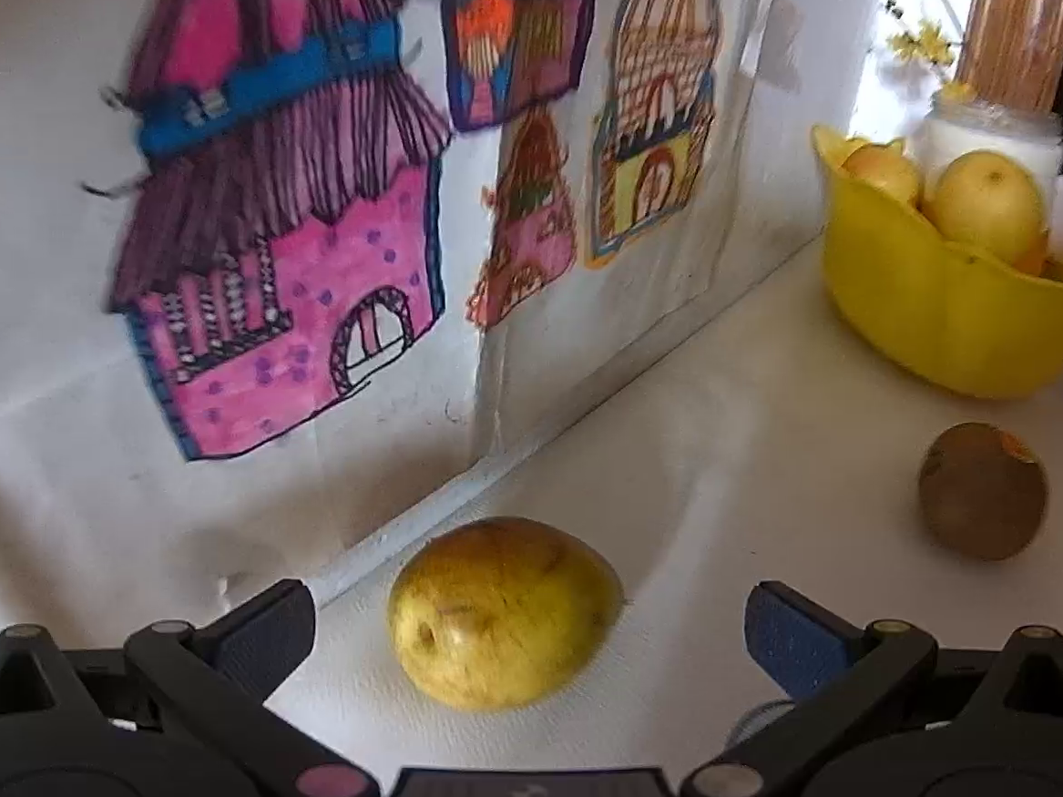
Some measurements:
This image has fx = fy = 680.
Before I do anything, I need to know how wide the yellow pear is. Give it in mm. 55 mm.
What's nearer the camera in this picture, the yellow pear or the brown kiwi? The yellow pear.
